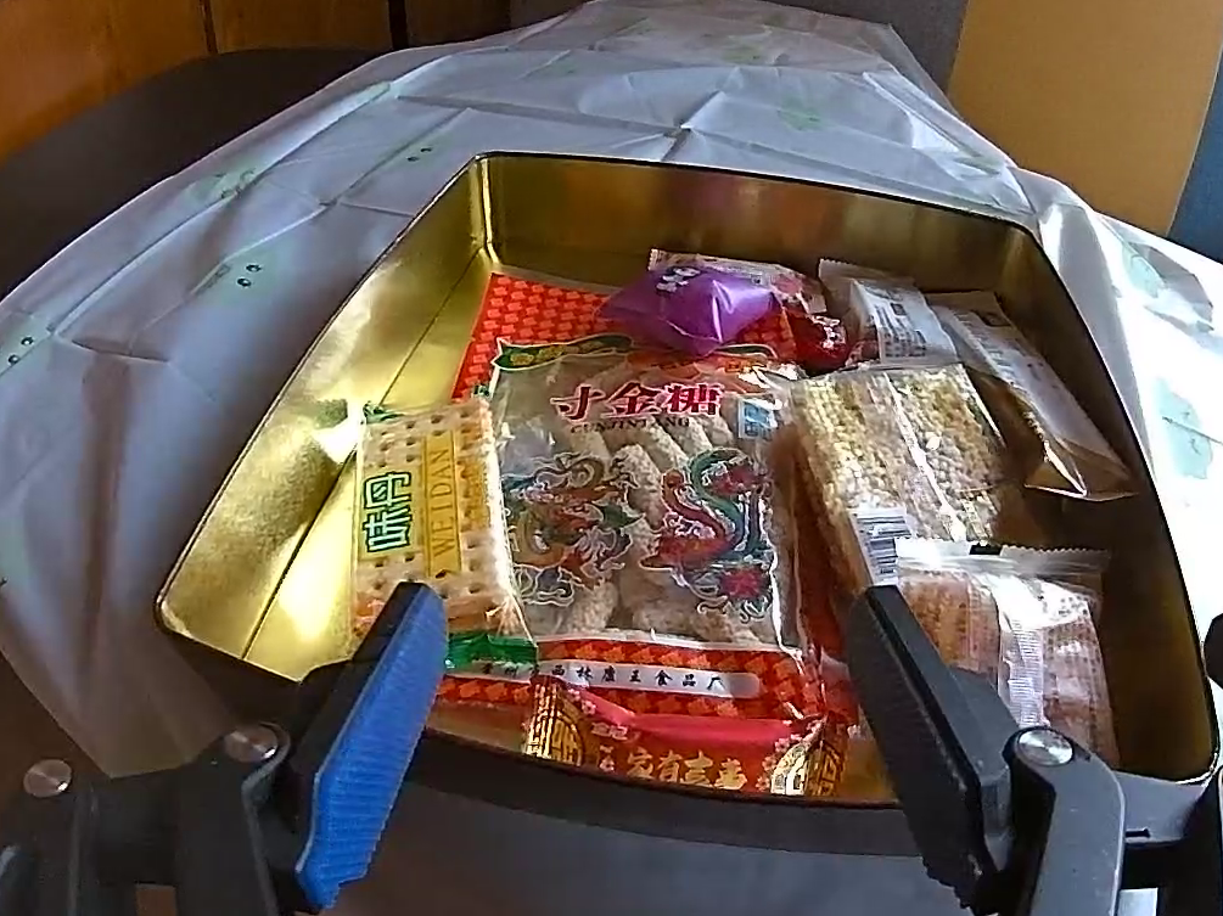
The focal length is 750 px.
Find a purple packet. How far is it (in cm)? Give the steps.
Position in the image: (673, 307)
Edge pixels: (618, 292), (754, 322)
Apparent span = sqrt((754 - 618)**2 + (322 - 292)**2) = 139 px
True span ~ 5.5 cm
Distance = focal length * true span / apparent span = 750 * 5.5 / 139 = 29.7 cm
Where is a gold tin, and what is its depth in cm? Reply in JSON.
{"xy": [261, 586], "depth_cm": 20.2}
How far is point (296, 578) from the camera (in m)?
0.218
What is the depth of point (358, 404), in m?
0.263
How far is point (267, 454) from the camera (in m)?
0.205
